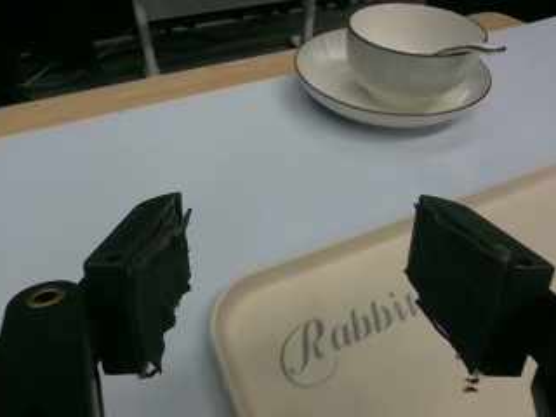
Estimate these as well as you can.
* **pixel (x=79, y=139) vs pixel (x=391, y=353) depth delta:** 13 cm
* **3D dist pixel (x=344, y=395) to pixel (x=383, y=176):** 17 cm
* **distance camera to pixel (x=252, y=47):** 193 cm
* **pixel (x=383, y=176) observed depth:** 30 cm
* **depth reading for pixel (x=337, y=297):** 22 cm
